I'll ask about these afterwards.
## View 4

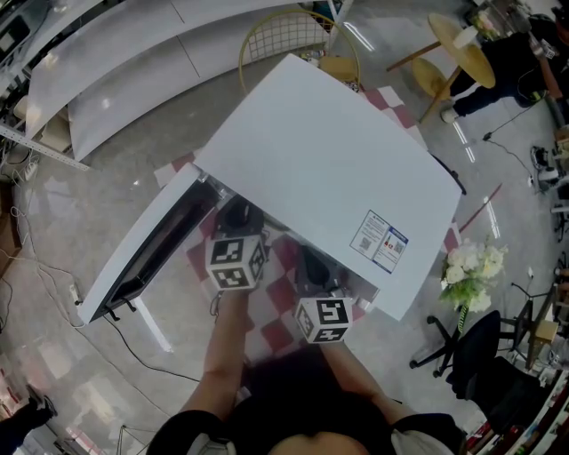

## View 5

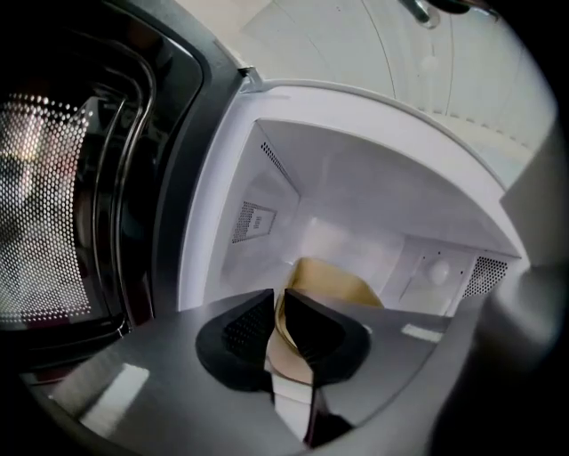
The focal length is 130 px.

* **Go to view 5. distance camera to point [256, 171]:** 3.9 inches
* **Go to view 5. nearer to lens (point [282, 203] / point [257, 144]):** point [257, 144]
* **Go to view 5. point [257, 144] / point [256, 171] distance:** 0.8 inches
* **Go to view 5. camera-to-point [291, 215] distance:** 12.1 inches
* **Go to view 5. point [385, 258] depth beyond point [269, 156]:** 6.7 inches
